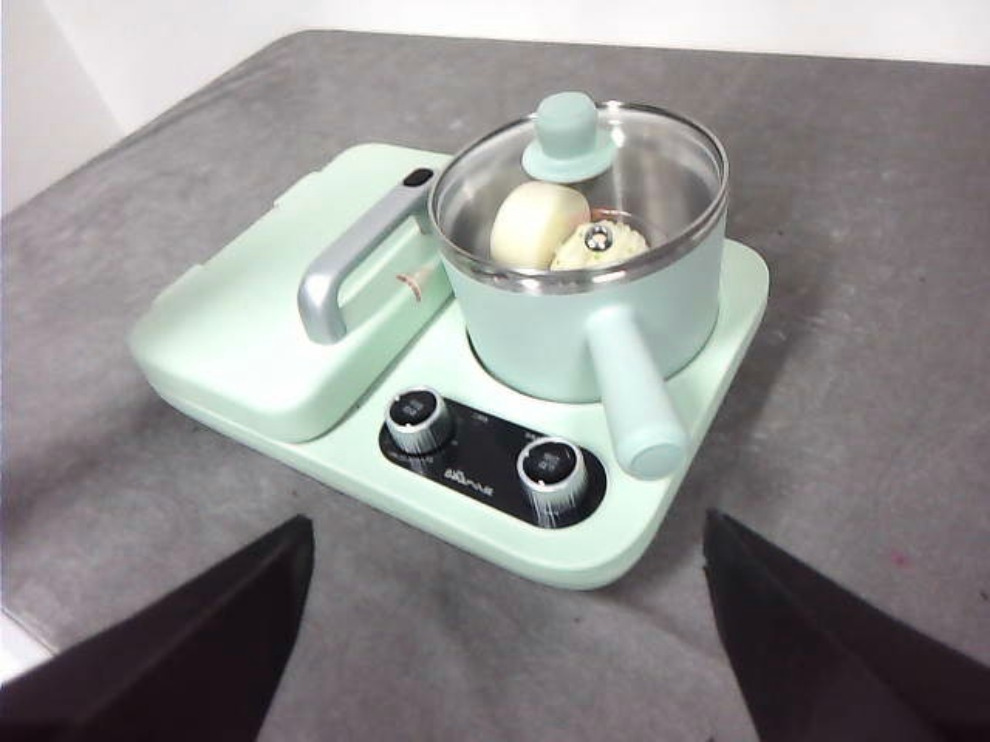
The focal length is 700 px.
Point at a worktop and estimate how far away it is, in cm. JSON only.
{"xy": [867, 309], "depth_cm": 46.2}
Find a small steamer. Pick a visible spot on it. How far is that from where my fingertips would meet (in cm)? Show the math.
Where the fingertips would meet: at (512, 536), depth ≈ 12.3 cm
Small steamer: at (596, 317), depth ≈ 33.2 cm
Forward = object depth − fingertip depth = 33.2 − 12.3 = 20.9 cm
Right of the fingertips ≈ 4.1 cm
Down from the fingertips ≈ -5.4 cm
Distance = √(forward² + right² + down²) = √(20.9² + 4.1² + (-5.4)²) = 22.0 cm
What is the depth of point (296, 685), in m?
0.361
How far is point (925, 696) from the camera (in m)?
0.069
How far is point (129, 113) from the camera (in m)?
1.450
